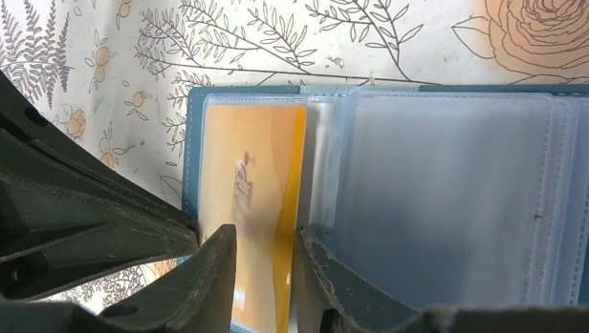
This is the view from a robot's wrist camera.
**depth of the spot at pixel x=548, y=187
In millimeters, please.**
113

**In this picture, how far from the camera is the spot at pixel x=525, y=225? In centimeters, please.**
11.5

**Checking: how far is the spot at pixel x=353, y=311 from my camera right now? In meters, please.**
0.074

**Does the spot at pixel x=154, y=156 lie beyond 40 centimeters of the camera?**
no

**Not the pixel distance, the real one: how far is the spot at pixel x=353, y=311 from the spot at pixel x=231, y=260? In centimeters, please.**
5.9

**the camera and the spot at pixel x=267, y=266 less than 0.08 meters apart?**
no

